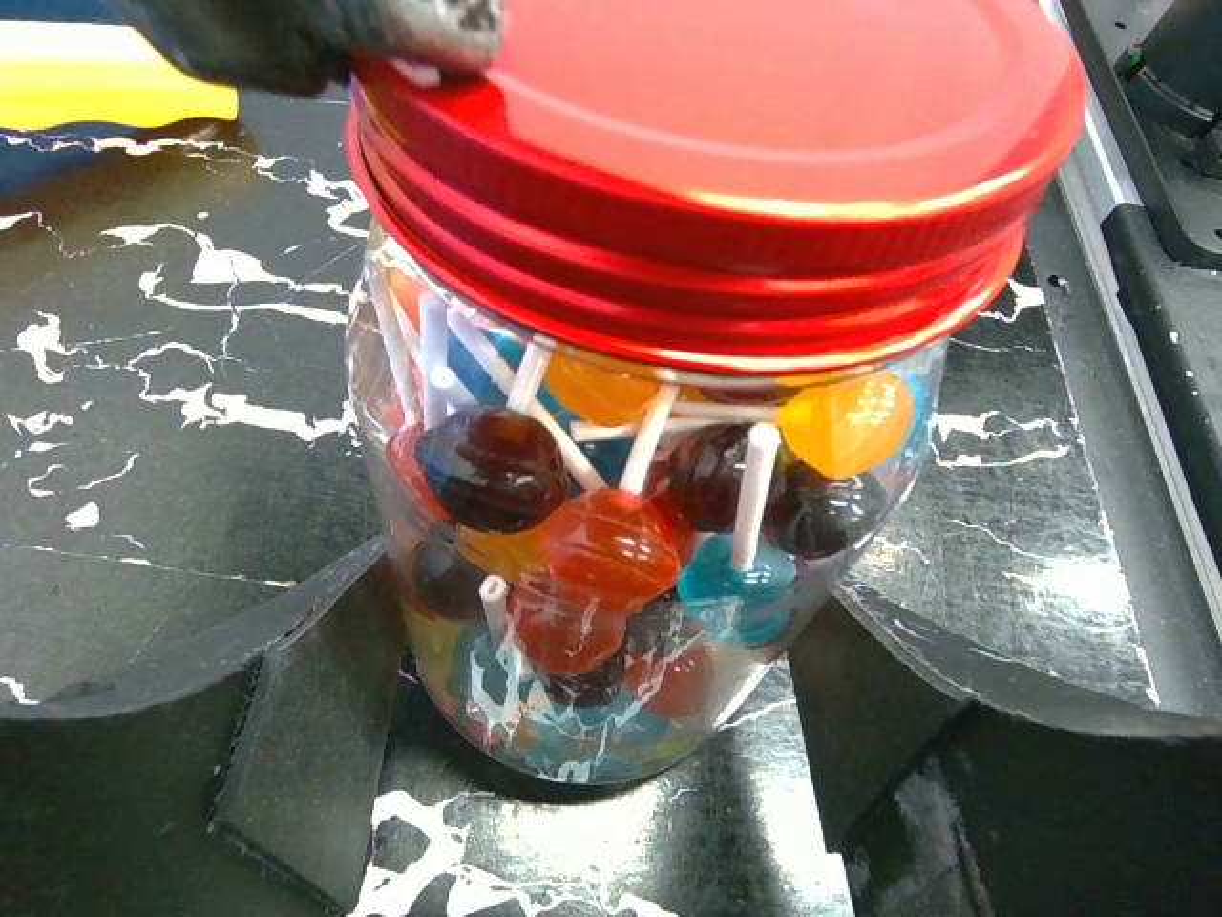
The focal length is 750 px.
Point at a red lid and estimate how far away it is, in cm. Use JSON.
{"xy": [728, 186], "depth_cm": 5.0}
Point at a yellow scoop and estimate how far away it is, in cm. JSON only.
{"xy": [65, 71], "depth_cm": 20.3}
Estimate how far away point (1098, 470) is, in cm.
23.3
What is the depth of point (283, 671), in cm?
8.9
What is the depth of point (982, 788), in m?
0.07
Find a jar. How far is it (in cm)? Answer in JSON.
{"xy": [676, 268], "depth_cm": 5.4}
